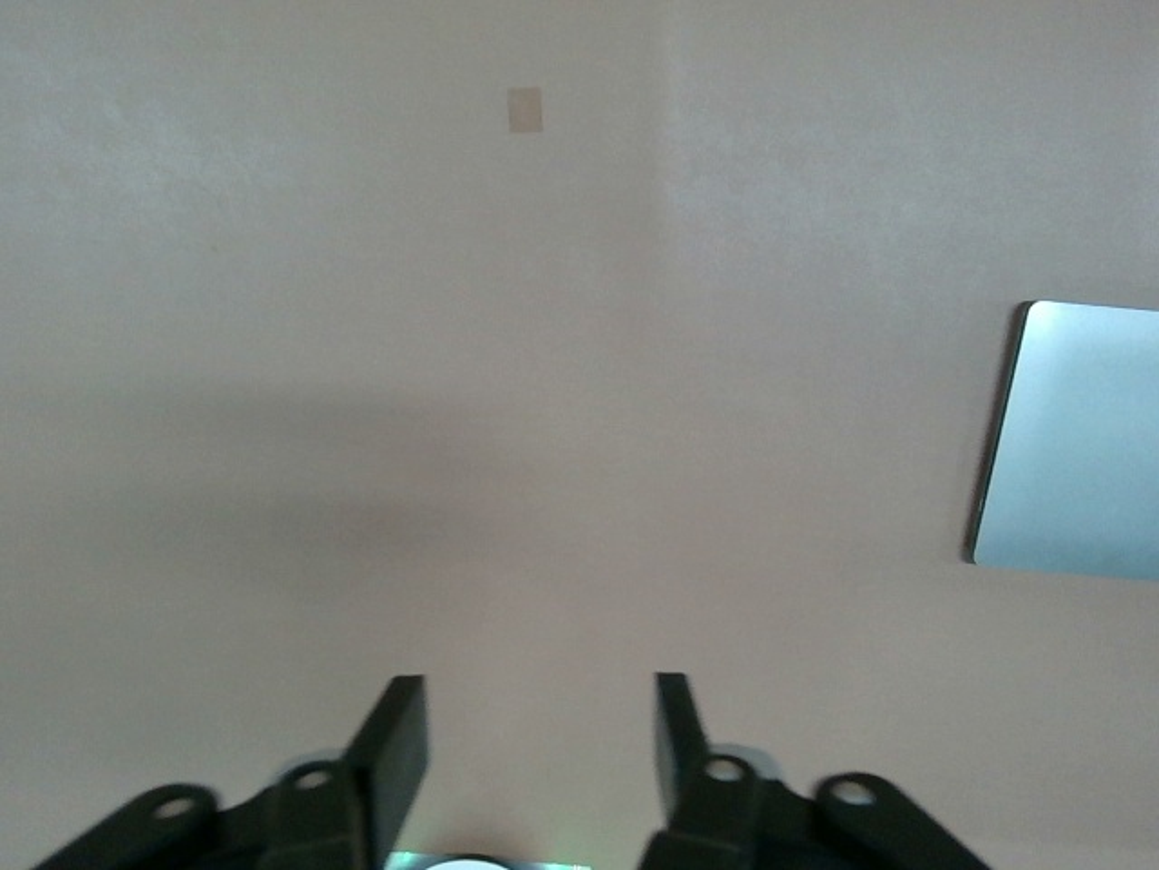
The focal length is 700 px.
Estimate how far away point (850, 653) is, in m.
0.586
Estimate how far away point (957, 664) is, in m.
0.587
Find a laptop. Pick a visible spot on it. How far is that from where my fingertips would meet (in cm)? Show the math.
Where the fingertips would meet: at (541, 708), depth ≈ 16.4 cm
Laptop: at (1078, 444), depth ≈ 53.6 cm
Ahead = object depth − fingertip depth = 53.6 − 16.4 = 37.2 cm
Right of the fingertips ≈ 39.1 cm
Down from the fingertips ≈ -6.1 cm
Total distance = √(ahead² + right² + down²) = √(37.2² + 39.1² + (-6.1)²) = 54.3 cm
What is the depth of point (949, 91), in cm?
48.5
